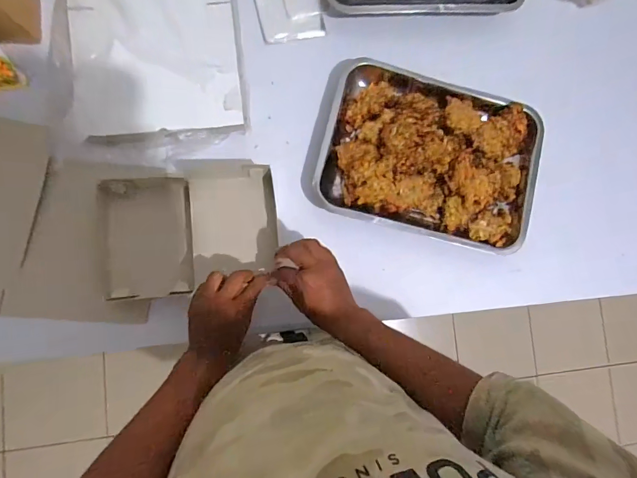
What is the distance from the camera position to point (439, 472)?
0.204m

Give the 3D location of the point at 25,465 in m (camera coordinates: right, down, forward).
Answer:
(-0.900, 0.699, 1.210)

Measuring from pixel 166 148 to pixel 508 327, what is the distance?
1337mm

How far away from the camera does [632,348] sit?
3.961 feet

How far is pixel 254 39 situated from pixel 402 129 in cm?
27.6

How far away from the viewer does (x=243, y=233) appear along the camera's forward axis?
562 millimetres

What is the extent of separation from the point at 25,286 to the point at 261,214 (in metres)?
0.355

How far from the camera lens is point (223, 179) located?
55.4cm

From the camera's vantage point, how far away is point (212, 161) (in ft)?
1.795

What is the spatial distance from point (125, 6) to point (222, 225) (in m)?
0.356

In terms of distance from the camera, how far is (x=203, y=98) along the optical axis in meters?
0.574

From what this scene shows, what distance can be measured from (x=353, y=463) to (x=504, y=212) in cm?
50.1

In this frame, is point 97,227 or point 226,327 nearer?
point 226,327

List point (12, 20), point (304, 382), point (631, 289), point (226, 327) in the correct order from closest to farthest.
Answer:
point (304, 382) < point (226, 327) < point (12, 20) < point (631, 289)

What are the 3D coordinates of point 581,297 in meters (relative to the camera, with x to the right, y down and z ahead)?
(0.573, 0.128, 0.756)

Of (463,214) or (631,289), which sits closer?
(463,214)

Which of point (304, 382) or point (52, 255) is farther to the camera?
point (52, 255)

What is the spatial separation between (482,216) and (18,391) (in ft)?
4.762

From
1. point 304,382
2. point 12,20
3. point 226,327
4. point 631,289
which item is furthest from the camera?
point 631,289

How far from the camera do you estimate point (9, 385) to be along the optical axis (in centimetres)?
121.9

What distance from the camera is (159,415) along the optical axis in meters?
0.398

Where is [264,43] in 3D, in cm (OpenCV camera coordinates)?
(-8.6, -31.5, 60.3)

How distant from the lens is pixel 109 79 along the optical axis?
56.1 cm
